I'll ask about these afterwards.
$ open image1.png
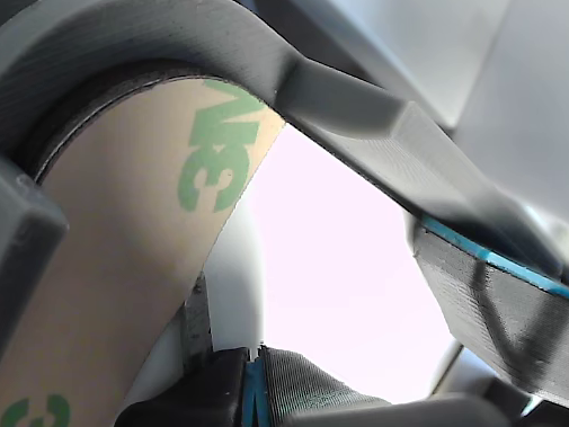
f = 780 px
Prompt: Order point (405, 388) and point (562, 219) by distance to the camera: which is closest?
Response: point (405, 388)

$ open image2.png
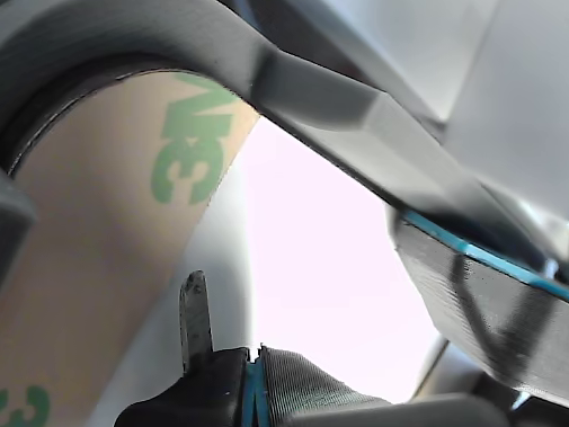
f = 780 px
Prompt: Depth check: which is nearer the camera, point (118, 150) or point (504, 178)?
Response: point (118, 150)

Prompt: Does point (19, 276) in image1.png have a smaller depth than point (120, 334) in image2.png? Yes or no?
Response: yes

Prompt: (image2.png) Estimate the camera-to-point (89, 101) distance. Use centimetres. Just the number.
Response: 9.0

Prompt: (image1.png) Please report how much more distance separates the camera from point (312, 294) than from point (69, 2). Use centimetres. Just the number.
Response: 4.5

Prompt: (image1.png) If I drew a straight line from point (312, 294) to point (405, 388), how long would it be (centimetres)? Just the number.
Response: 5.5

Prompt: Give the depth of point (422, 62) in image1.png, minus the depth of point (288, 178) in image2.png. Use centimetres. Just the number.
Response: 18.1

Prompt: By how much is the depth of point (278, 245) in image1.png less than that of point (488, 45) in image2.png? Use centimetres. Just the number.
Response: 20.7

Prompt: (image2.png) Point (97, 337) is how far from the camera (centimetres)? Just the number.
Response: 10.6

